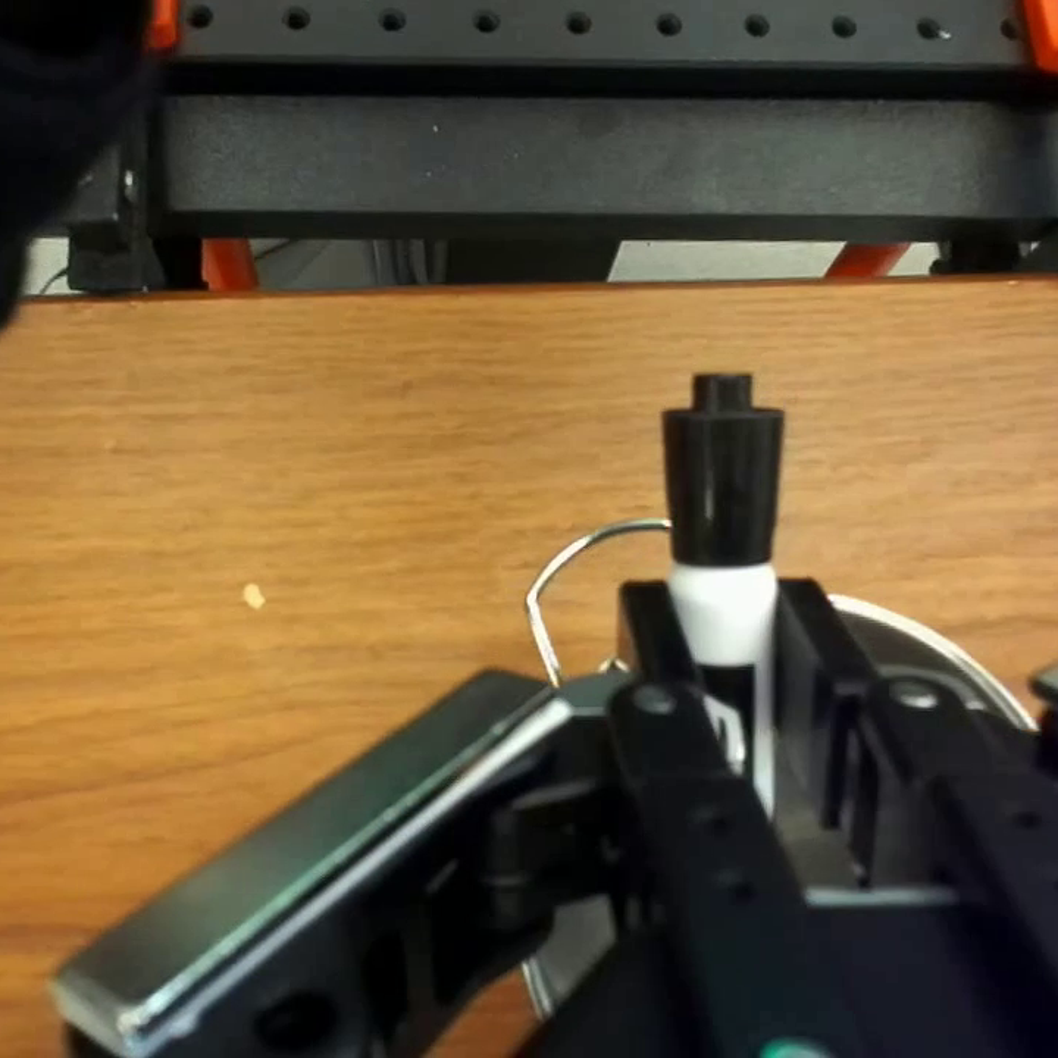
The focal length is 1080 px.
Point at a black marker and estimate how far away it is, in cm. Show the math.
Pixel: (723, 595)
Edge pixels: (670, 592), (776, 592)
Apparent size = 776 - 670 = 106 px
Actual size ≈ 1.6 cm
Depth = focal length * actual size / apparent size = 1080 * 1.6 / 106 = 16.3 cm
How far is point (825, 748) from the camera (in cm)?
13.9
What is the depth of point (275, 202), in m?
0.28
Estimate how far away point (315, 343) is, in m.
0.25
